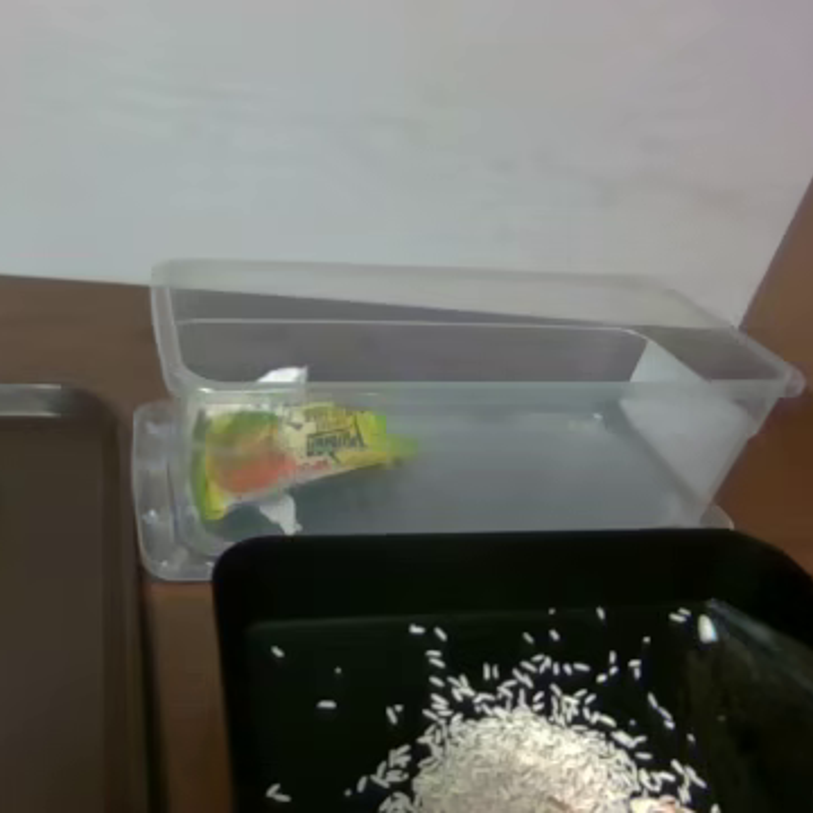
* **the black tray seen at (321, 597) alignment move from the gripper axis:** 0.5 cm right / 13.5 cm down
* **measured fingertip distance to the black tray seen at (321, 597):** 22.4 cm
